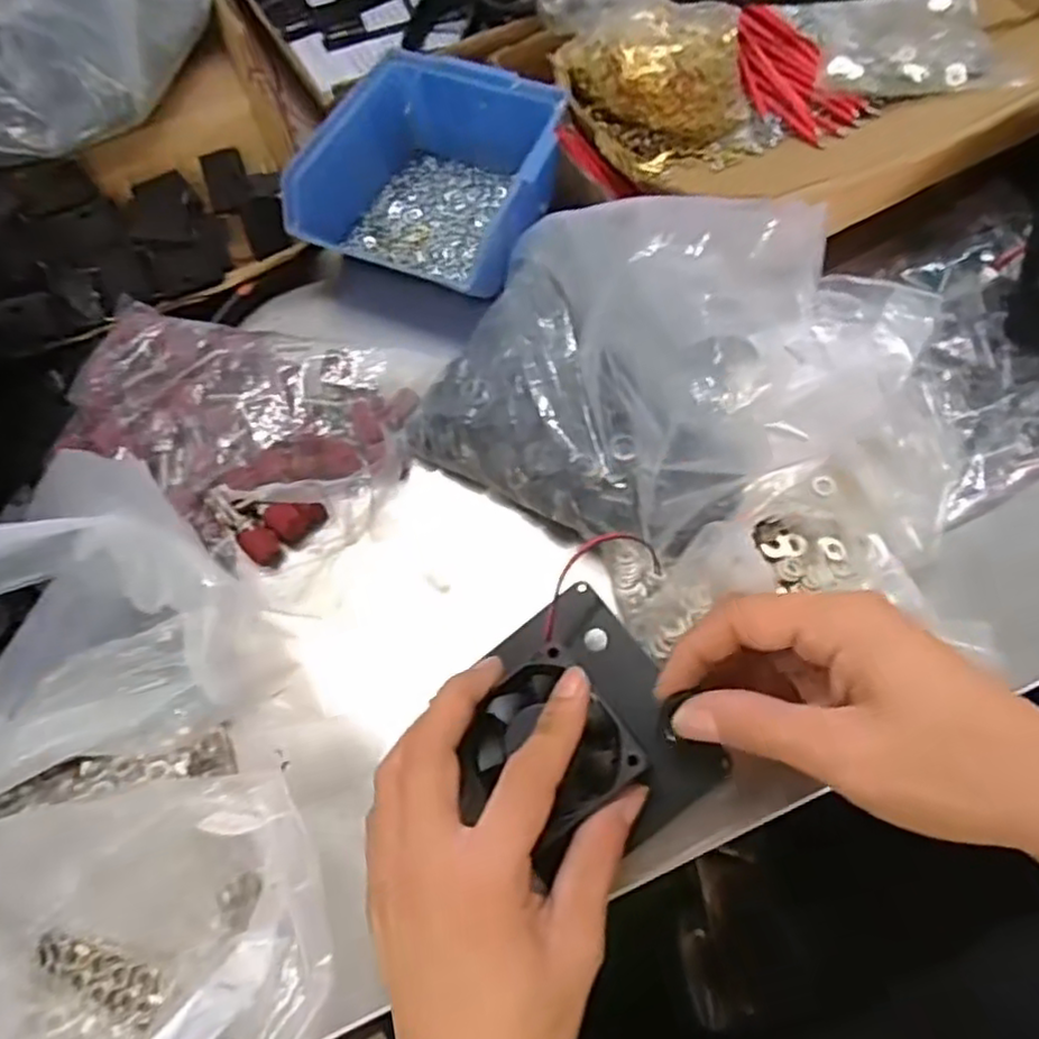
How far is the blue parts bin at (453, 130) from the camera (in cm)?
42.9
